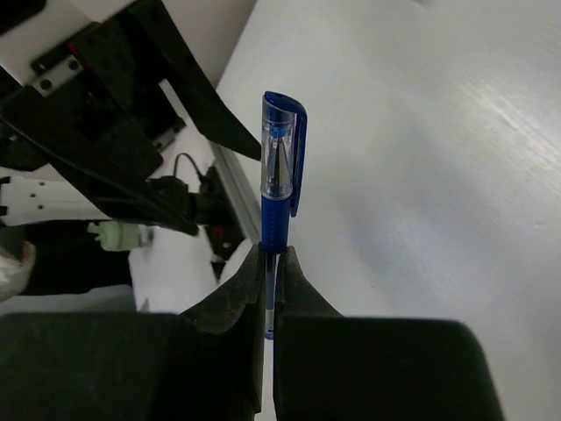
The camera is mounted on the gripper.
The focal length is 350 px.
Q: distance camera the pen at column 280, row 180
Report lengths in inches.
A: 4.3 inches.
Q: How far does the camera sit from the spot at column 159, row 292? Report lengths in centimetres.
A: 89.9 centimetres.
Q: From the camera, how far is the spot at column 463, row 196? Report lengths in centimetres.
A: 32.3 centimetres.
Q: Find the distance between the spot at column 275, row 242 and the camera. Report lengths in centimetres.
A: 12.9 centimetres.
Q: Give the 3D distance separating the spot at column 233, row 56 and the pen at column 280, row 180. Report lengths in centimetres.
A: 66.8 centimetres.
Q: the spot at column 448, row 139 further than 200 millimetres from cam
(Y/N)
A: Y.
